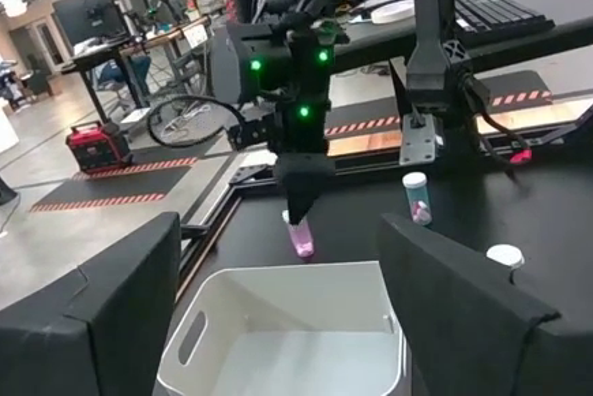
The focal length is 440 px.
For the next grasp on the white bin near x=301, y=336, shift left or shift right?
Right.
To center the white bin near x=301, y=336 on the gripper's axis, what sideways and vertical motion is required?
5.0 centimetres right, then 26.8 centimetres down.
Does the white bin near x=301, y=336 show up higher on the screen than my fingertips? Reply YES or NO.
NO.
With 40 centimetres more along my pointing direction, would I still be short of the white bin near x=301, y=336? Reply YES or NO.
NO.
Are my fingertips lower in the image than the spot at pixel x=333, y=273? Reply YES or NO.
NO.
